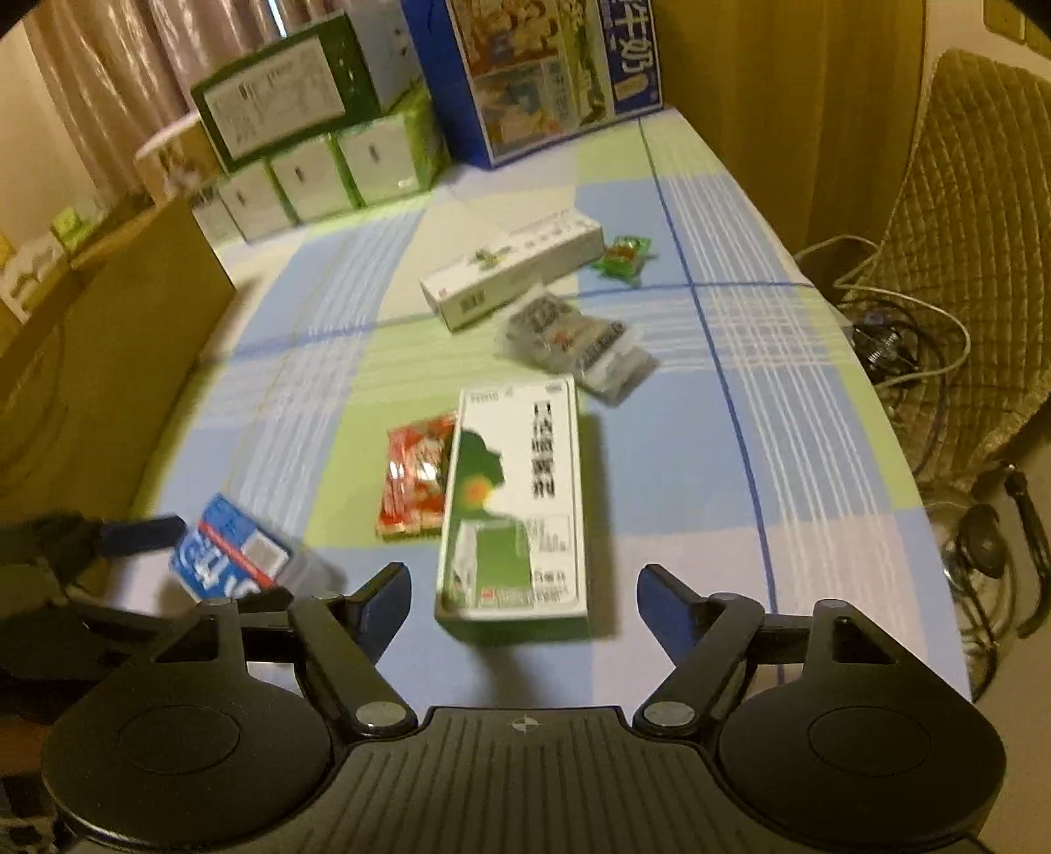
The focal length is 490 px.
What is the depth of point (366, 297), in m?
0.365
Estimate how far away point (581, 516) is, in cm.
18.5
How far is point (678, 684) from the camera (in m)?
0.065
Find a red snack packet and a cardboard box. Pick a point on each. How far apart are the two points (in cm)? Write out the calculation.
Red snack packet: at (418, 449), depth ≈ 24.2 cm
Cardboard box: at (512, 532), depth ≈ 18.3 cm
Offset across the image ≈ 5.8 cm
Depth offset = 24.2 - 18.3 = 5.9 cm
Total distance = √(offset across the image² + depth offset²) = √(5.8² + 5.9²) = 8.3 cm
